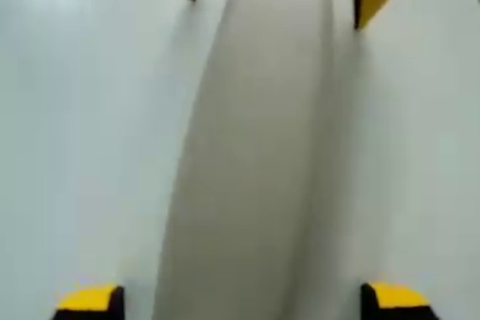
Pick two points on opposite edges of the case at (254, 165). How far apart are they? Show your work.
Real size ≈ 6.5 cm
Endpoints: (183, 149), (315, 179)
Apparent size = sqrt((315 - 183)^2 + (179 - 149)^2) = 135 px
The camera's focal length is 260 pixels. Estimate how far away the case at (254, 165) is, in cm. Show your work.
Depth = focal length * real size / apparent size = 260 * 6.5 / 135 = 12.5 cm
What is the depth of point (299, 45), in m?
0.132
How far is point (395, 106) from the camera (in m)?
0.129
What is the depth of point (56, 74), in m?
0.133
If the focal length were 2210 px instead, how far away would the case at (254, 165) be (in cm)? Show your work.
Depth = focal length * real size / apparent size = 2210 * 6.5 / 135 = 106.4 cm
